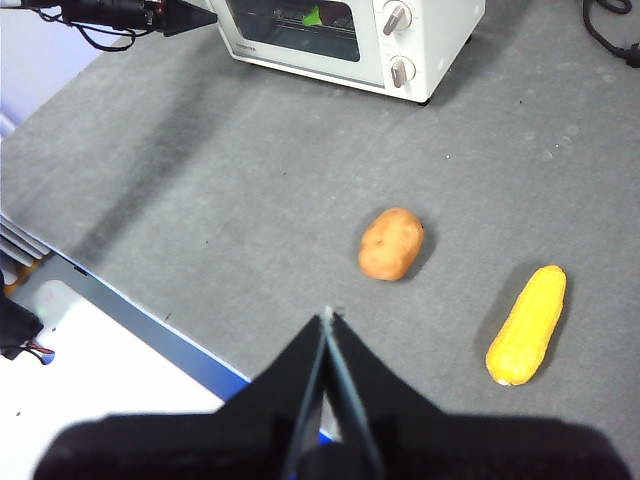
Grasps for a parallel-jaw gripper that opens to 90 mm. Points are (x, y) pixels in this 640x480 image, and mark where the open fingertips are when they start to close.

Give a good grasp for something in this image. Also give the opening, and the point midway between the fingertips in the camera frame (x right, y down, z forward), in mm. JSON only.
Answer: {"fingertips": [[362, 226], [426, 265]], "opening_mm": 90, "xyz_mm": [74, 8, 510]}

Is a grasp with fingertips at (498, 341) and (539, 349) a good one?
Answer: No

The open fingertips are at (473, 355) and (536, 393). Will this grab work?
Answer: No

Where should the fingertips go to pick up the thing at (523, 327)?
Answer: [[499, 310], [562, 343]]

